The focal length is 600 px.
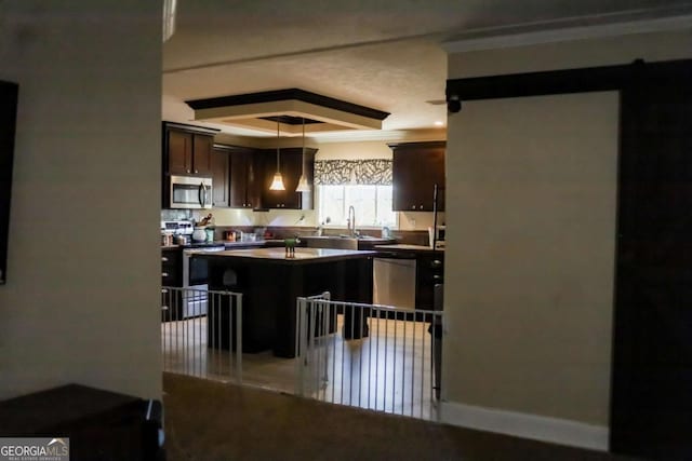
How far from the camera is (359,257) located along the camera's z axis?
661 cm

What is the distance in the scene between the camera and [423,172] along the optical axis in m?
8.19

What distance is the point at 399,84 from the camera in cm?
510

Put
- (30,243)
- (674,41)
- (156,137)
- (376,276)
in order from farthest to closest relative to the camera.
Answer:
1. (376,276)
2. (674,41)
3. (156,137)
4. (30,243)

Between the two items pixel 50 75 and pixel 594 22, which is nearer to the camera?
pixel 50 75

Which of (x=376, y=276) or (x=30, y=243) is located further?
(x=376, y=276)

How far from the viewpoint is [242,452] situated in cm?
337

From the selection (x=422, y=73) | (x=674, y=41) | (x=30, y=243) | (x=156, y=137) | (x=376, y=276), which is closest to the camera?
(x=30, y=243)

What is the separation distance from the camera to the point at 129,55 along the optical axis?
2611mm

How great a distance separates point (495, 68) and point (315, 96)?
85.0 inches

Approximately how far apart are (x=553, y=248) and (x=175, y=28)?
2.62 meters

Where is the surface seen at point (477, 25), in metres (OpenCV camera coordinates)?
(0.76, -1.19, 3.48)

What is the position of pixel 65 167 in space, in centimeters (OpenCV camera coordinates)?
(-110, -25, 235)

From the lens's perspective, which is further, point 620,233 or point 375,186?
point 375,186

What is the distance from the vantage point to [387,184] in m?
8.77

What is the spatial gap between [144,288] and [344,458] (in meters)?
1.49

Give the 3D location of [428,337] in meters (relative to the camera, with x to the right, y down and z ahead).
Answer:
(0.91, 1.18, 6.62)

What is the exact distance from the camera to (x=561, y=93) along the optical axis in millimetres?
3592

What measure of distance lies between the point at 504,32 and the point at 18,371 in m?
3.07

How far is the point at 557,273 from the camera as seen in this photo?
3646mm

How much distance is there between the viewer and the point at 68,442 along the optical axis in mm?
1923

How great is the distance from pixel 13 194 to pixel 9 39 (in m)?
0.56

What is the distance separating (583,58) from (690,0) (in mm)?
634
